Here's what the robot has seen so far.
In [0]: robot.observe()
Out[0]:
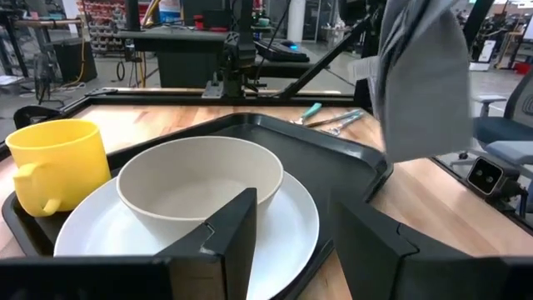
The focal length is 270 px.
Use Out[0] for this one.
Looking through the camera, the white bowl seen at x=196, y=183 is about 36 cm away.
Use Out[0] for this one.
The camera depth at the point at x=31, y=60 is 364 cm.
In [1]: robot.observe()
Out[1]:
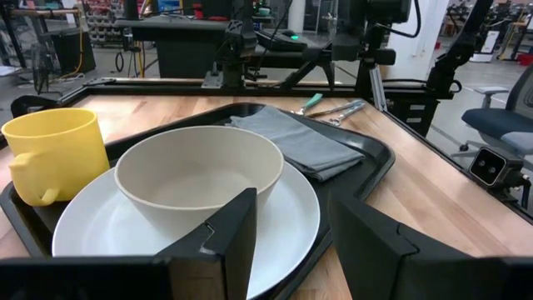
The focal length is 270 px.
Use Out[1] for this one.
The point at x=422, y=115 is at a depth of 82 cm.
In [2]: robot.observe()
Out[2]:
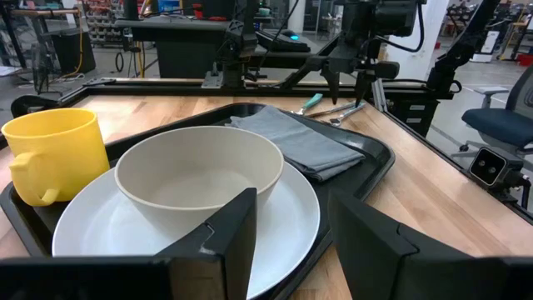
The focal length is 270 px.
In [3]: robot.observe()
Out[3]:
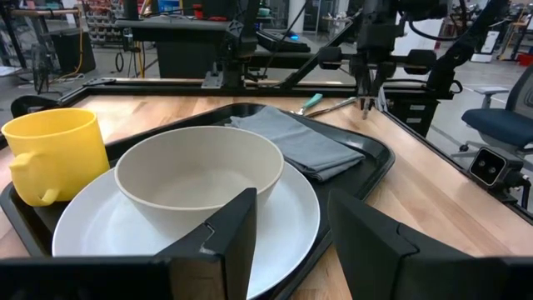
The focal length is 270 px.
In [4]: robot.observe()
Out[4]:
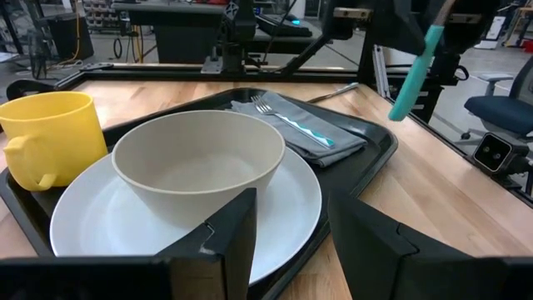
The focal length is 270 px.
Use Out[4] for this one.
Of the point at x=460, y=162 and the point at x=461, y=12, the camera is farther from the point at x=460, y=162.
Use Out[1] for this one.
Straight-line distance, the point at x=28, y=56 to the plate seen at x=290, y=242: 484 cm.
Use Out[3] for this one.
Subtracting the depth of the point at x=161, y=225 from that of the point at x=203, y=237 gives -17 cm.
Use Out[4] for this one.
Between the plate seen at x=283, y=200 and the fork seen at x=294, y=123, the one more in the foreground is the plate.
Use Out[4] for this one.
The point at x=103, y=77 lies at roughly 68 cm from the camera.
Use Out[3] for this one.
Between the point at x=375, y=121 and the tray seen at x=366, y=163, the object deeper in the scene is the point at x=375, y=121.
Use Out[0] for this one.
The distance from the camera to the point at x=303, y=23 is 464 cm.
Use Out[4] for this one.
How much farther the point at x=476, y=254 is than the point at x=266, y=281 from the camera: 5 cm.
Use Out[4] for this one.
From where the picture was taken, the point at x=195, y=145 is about 34 cm away.
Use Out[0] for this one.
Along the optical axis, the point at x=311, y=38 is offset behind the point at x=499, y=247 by 449 cm.
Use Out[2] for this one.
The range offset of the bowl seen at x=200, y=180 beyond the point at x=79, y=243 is 11 cm.
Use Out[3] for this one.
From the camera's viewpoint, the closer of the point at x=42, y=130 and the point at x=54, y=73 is the point at x=42, y=130.
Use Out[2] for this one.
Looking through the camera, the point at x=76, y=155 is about 29 cm away.
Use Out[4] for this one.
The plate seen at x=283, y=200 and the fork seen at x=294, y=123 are 20 cm apart.
